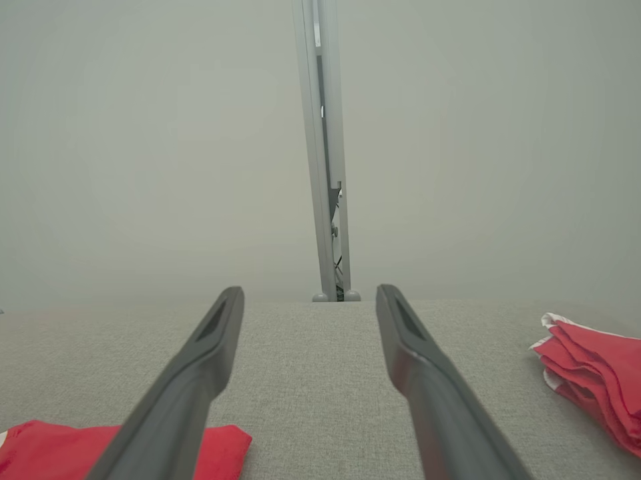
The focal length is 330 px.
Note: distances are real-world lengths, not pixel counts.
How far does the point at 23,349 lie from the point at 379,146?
0.676 metres

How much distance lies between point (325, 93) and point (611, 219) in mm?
614

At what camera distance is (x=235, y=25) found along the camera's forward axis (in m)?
0.637

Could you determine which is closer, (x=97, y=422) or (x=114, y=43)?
(x=97, y=422)

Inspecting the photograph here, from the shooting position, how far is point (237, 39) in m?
0.643

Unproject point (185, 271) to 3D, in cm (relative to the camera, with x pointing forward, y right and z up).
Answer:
(77.1, -32.4, -7.4)

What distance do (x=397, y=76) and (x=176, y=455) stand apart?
70.1 centimetres

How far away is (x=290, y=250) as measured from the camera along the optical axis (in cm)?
75.4

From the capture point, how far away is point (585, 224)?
2.186 feet

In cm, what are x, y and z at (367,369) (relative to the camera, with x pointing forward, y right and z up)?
(31.9, 4.7, -12.9)

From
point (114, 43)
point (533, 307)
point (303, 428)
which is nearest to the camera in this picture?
point (303, 428)

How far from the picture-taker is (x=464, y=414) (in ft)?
0.200

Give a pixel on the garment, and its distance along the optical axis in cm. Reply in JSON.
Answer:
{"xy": [33, 449], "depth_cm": 22.3}

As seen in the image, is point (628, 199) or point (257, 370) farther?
point (628, 199)

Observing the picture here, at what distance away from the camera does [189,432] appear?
6.8 centimetres

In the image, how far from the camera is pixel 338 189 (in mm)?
717

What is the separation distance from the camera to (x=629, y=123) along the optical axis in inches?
23.99

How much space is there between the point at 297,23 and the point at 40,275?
0.830 meters
